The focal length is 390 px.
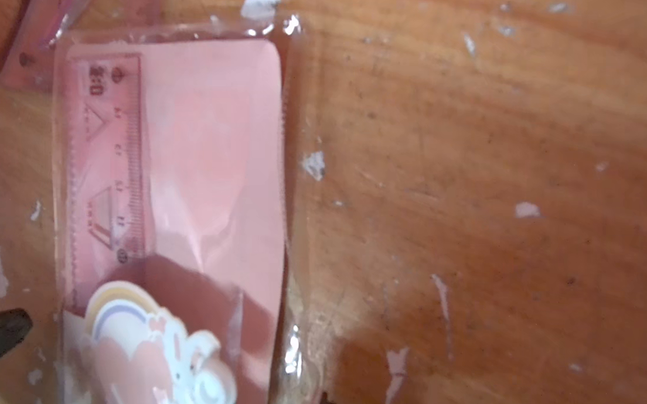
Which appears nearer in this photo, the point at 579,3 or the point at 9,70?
the point at 579,3

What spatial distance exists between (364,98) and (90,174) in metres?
0.09

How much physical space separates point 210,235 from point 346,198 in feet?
0.13

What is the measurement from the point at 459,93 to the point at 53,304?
0.15m

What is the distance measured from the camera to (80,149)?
0.407 ft

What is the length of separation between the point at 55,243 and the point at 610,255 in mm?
164

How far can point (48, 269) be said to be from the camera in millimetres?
140

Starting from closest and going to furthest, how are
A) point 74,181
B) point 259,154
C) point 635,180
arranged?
point 635,180 → point 259,154 → point 74,181

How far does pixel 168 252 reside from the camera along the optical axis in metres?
0.12

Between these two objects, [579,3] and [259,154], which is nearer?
[579,3]

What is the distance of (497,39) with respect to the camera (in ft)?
0.29

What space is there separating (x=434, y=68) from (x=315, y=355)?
75 mm

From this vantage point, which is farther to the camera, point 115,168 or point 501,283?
point 115,168

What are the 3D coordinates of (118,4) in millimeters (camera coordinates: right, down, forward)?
(-64, -57, 121)

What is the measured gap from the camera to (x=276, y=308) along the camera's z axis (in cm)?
10.8

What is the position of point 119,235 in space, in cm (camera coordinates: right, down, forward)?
(-6.4, 1.0, 12.1)

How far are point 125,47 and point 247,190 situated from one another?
2.27 inches

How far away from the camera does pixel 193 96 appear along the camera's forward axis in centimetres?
11.0

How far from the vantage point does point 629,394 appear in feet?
0.28

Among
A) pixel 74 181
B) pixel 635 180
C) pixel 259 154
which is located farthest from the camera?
pixel 74 181

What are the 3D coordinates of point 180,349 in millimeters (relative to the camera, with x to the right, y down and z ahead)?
(-42, 40, 114)

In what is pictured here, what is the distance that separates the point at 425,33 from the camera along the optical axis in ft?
0.30

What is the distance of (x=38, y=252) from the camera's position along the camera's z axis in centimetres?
14.1
